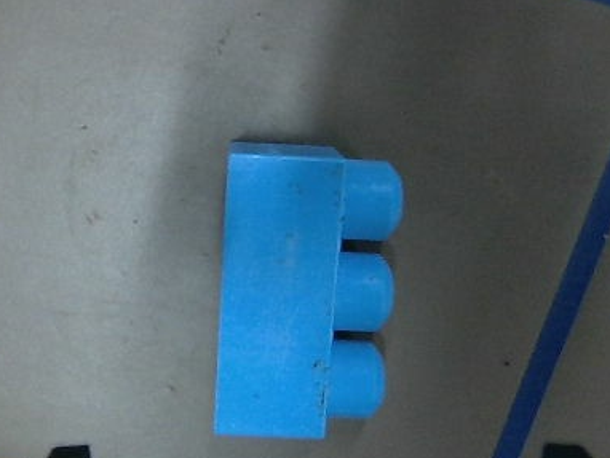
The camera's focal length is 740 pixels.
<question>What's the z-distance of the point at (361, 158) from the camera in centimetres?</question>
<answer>26.0 centimetres</answer>
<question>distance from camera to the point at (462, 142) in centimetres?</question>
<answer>26.0 centimetres</answer>
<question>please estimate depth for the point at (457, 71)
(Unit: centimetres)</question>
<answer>25.4 centimetres</answer>
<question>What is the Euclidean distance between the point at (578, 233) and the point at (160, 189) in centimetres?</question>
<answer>14.9 centimetres</answer>
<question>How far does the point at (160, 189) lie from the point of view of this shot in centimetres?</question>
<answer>26.0 centimetres</answer>
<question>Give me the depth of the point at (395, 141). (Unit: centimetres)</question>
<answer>25.9 centimetres</answer>
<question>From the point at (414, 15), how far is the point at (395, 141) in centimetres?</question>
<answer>4.3 centimetres</answer>
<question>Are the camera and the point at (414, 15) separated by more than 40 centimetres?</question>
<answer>no</answer>
